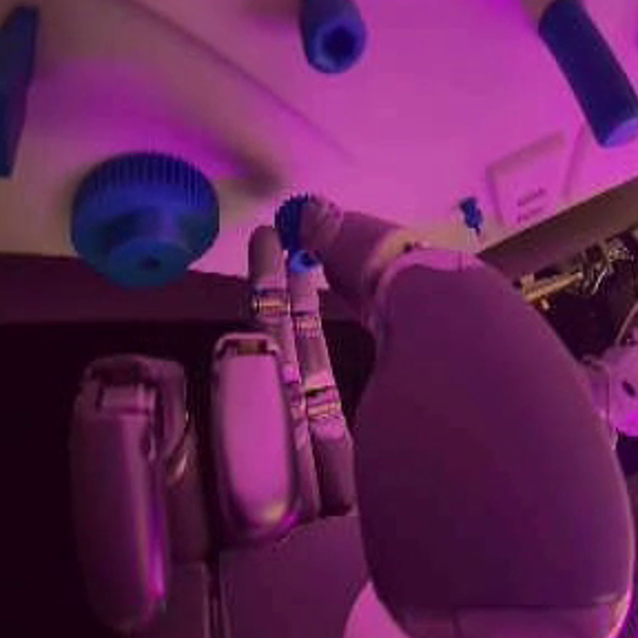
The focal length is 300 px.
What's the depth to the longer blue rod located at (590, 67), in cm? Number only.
5
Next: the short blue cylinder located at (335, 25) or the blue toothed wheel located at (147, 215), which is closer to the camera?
short blue cylinder
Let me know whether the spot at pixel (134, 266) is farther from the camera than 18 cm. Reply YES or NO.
NO
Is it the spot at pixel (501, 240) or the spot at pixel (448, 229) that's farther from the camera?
spot at pixel (501, 240)
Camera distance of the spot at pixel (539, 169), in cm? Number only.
15
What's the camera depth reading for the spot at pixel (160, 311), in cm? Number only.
23
